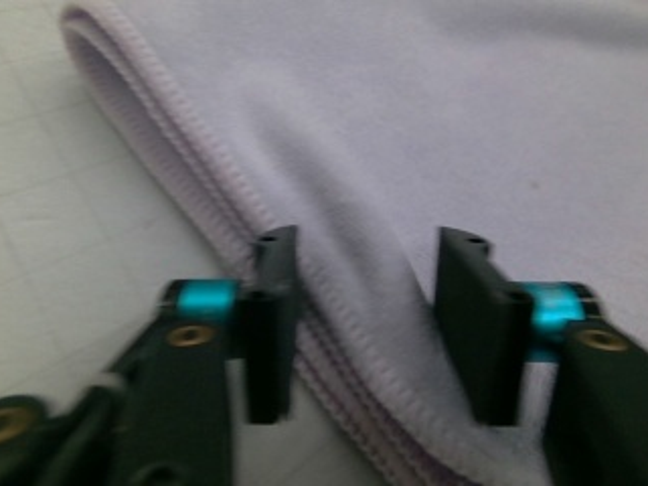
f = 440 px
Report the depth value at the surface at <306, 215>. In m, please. 0.105 m
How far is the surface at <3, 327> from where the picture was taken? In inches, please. 3.8 in
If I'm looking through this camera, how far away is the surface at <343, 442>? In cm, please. 8.7 cm
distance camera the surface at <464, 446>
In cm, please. 8.3 cm
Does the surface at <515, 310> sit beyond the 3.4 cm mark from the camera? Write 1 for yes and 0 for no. 1
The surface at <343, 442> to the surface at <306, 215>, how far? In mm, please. 50 mm
